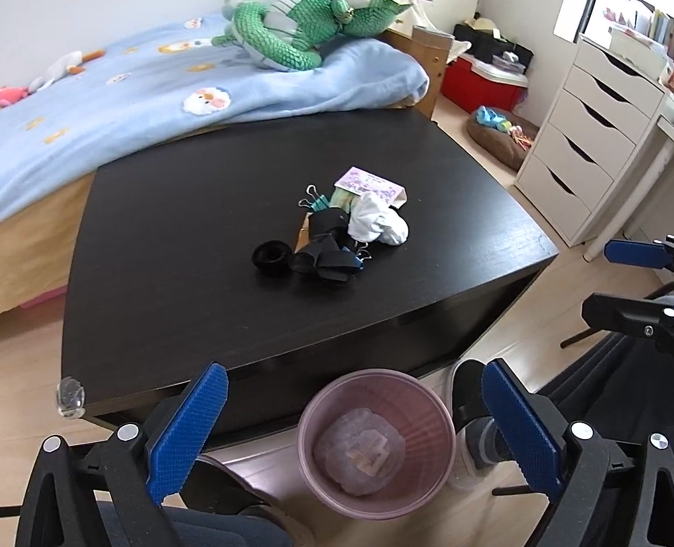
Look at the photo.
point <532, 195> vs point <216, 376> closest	Point <216, 376>
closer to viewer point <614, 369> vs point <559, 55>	Point <614, 369>
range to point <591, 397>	0.22 metres
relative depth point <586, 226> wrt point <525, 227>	0.47 metres
